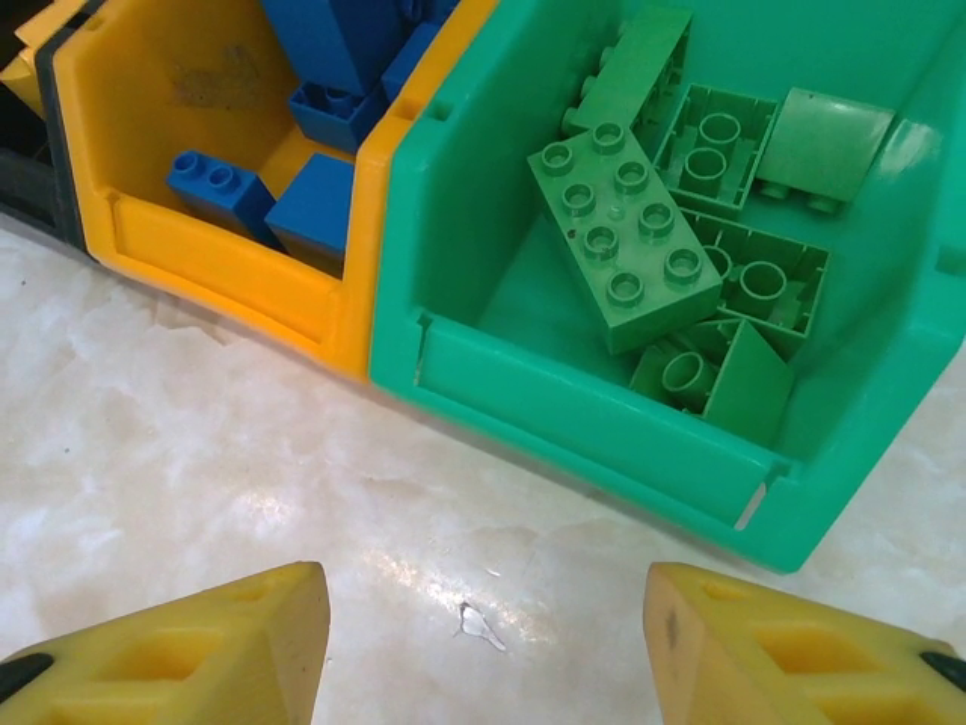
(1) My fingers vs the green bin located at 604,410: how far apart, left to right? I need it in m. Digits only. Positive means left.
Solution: -0.029
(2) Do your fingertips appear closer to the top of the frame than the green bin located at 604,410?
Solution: no
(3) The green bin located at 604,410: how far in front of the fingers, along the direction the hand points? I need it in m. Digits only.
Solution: 0.057
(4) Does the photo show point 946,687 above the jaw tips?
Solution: no
